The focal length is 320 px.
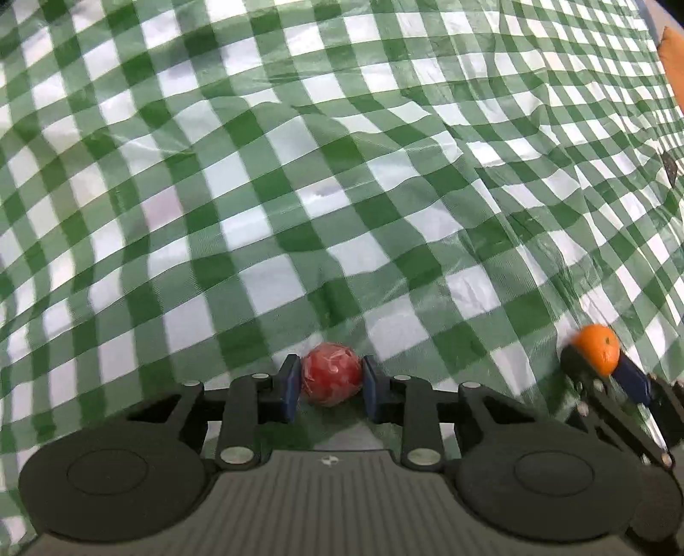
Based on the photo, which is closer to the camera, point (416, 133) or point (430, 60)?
point (416, 133)

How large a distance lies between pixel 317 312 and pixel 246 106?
181 millimetres

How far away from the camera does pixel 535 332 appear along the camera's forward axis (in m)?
0.17

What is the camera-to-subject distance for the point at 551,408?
148 millimetres

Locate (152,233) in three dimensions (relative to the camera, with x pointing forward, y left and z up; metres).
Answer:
(0.230, 0.147, 0.042)

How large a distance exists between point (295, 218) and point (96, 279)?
0.17m

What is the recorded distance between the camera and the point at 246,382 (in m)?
0.10

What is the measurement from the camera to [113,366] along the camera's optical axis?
0.17m

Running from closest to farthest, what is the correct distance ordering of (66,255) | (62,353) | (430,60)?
(62,353) < (66,255) < (430,60)

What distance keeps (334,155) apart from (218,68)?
141mm

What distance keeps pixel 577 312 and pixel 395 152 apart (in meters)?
0.18

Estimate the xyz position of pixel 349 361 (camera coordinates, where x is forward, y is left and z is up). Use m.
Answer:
(0.150, -0.009, -0.037)

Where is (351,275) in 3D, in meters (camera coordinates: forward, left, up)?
(0.201, -0.012, 0.006)

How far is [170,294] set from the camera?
0.653ft

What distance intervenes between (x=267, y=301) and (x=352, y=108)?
0.19m

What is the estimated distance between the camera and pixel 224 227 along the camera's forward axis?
8.86 inches

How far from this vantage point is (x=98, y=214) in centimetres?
22.4

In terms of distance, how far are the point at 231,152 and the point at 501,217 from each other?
21.6 cm

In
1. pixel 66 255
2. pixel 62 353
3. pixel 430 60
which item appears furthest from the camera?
pixel 430 60

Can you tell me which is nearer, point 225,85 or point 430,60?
point 225,85

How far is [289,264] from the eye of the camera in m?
0.21

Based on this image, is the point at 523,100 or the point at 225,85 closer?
the point at 225,85

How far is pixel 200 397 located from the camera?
0.09 meters
